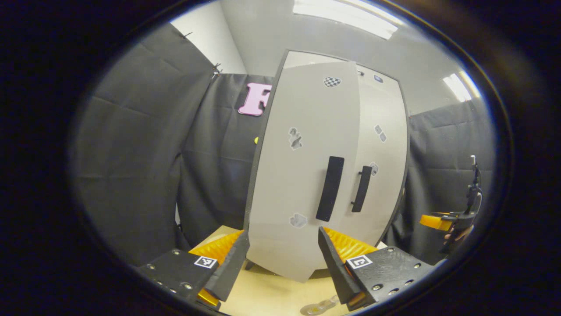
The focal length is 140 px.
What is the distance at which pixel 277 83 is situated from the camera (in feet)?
1.311

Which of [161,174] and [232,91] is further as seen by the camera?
[232,91]

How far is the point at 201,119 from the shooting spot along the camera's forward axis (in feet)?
2.909

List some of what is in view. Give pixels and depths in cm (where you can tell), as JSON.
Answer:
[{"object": "round coaster-like disc", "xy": [313, 309]}, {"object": "light wooden table", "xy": [263, 294]}, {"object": "grey cabinet", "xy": [381, 131], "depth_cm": 38.3}]

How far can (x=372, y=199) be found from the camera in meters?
0.381

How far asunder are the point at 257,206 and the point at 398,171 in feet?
1.669

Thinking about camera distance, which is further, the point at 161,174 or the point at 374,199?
the point at 161,174

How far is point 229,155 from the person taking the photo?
888mm

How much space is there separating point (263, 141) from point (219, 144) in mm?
619

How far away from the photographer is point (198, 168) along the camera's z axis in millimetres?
844

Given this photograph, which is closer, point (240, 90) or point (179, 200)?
point (179, 200)

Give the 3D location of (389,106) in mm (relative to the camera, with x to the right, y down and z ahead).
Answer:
(422, -238, 383)

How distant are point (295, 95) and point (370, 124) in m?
0.271

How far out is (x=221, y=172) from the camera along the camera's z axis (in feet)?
2.851

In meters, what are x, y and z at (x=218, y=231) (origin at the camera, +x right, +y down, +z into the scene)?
(-0.412, 0.536, 0.754)

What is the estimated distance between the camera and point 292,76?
38.0cm

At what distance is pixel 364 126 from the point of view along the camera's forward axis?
0.386 m

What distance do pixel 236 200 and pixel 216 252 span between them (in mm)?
840
